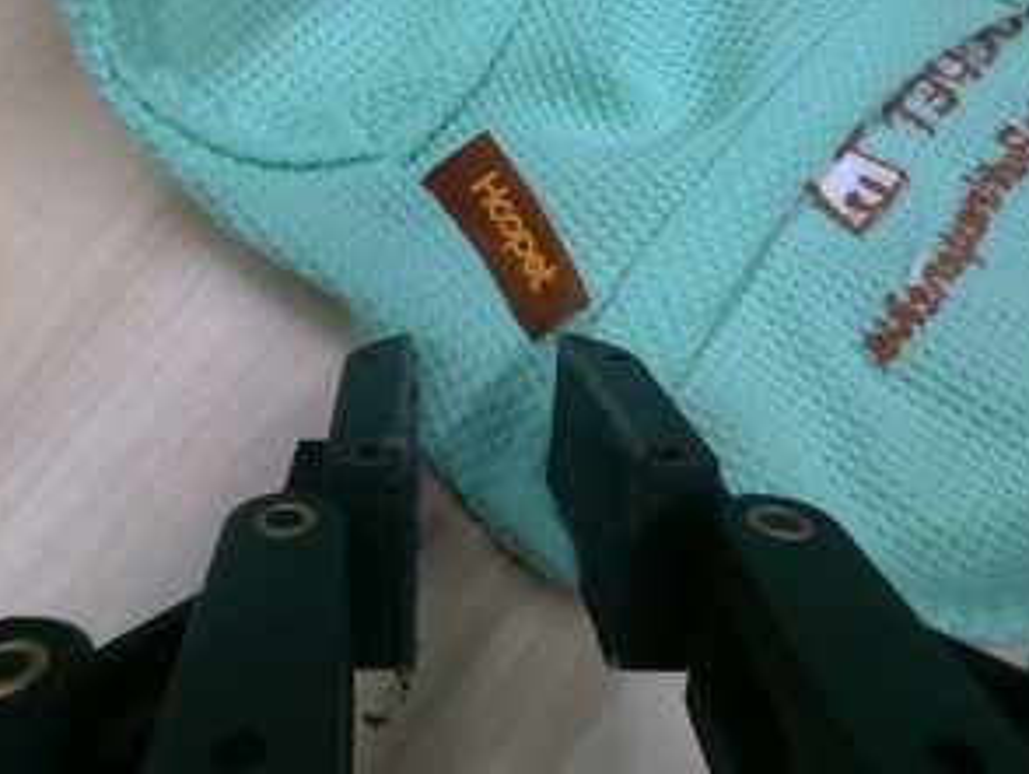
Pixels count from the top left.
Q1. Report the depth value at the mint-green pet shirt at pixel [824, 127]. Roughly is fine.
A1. about 11 centimetres

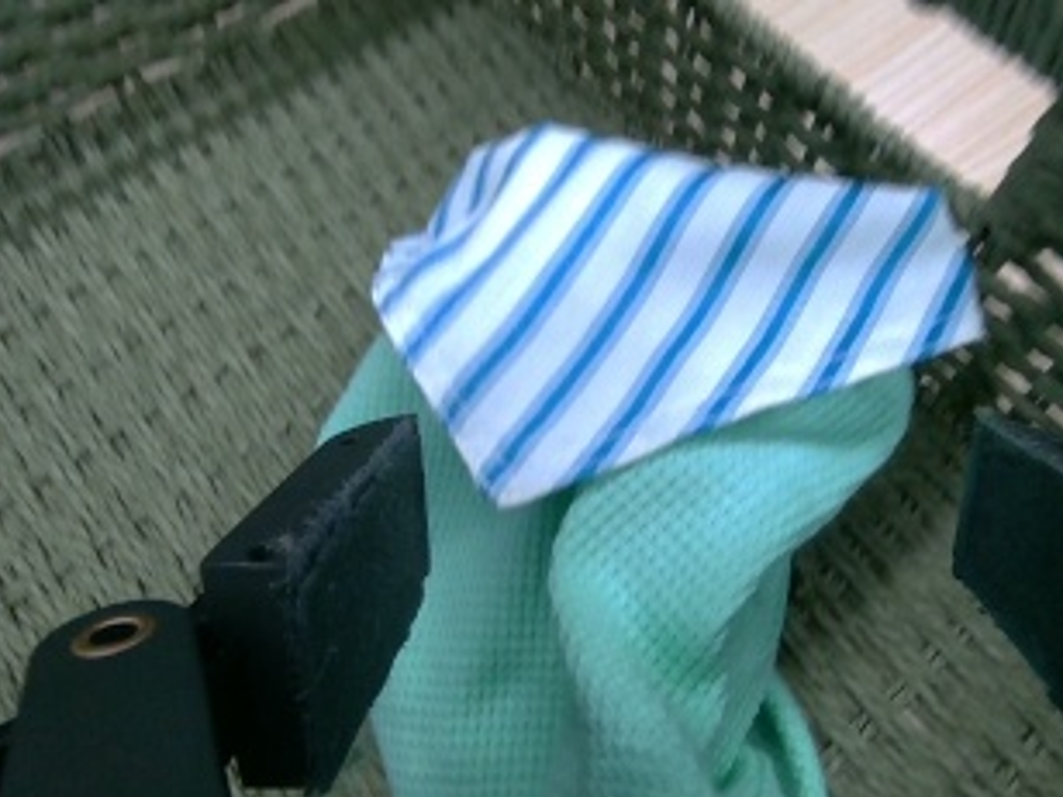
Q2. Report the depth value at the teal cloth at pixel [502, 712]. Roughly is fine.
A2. about 14 centimetres

